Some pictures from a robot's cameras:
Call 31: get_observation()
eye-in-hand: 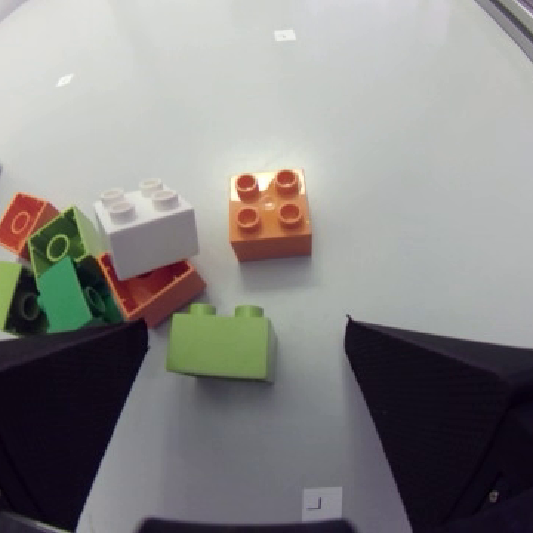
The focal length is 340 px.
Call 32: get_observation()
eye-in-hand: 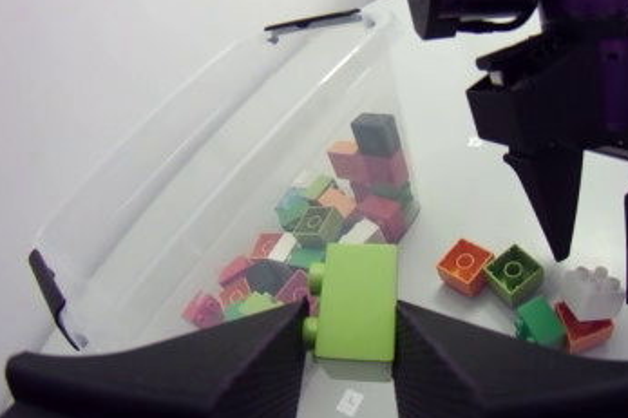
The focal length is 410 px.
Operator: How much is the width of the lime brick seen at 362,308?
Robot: ~2.0 cm
